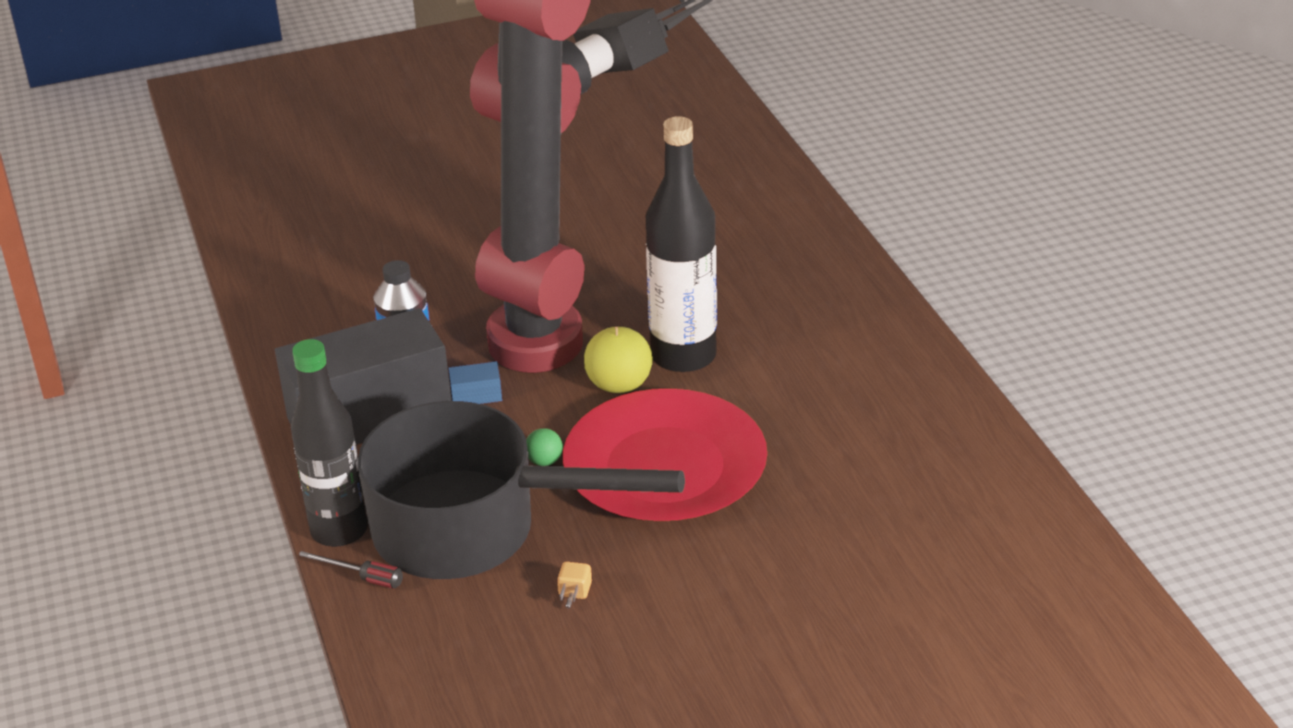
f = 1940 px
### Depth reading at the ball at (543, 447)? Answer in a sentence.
Along the camera's viewing axis, the ball at (543, 447) is 2.04 m out.

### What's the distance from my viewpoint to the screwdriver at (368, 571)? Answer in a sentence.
The z-distance from the camera to the screwdriver at (368, 571) is 1.92 m.

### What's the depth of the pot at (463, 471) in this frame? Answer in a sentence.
From the viewpoint of this photo, the pot at (463, 471) is 2.06 m away.

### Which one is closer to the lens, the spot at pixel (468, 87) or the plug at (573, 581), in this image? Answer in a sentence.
The nearer to the camera, of the spot at pixel (468, 87) and the plug at (573, 581), is the plug at (573, 581).

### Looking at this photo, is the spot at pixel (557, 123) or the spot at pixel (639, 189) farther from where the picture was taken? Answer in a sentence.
In terms of distance to the camera, between the spot at pixel (557, 123) and the spot at pixel (639, 189) the larger belongs to the spot at pixel (639, 189).

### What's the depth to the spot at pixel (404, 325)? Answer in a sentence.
Seen from the camera, the spot at pixel (404, 325) lies at a depth of 2.11 m.

